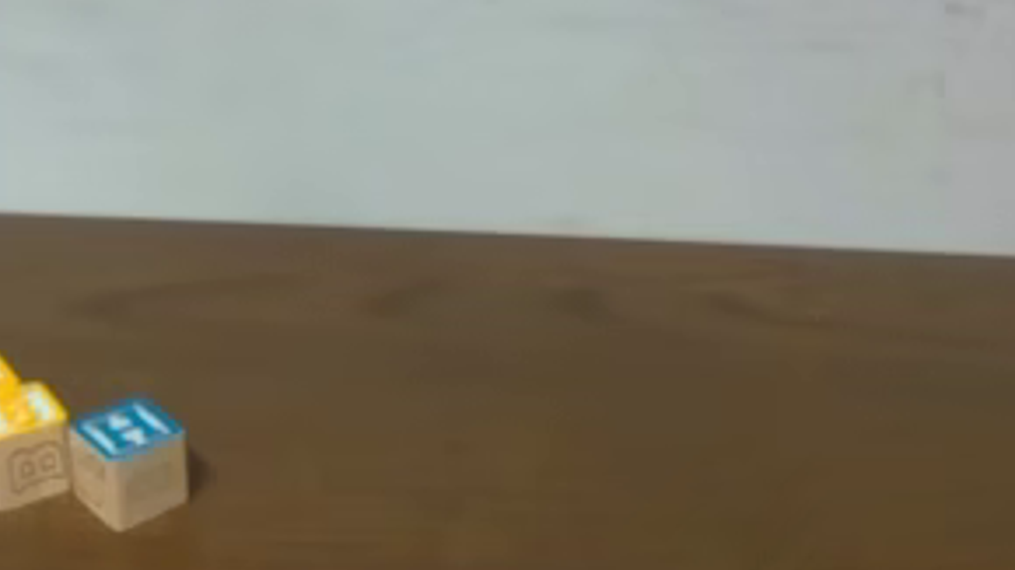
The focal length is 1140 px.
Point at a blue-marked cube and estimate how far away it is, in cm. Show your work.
Pixel: (131, 445)
Opposite edges: (131, 400), (131, 526)
Size in pixels = 526 - 400 = 126 px
Physical size ≈ 4.3 cm
Distance = focal length · physical size / size in pixels = 1140 · 4.3 / 126 = 38.9 cm
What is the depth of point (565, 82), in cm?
56.5
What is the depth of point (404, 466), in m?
0.425
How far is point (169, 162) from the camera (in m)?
0.590
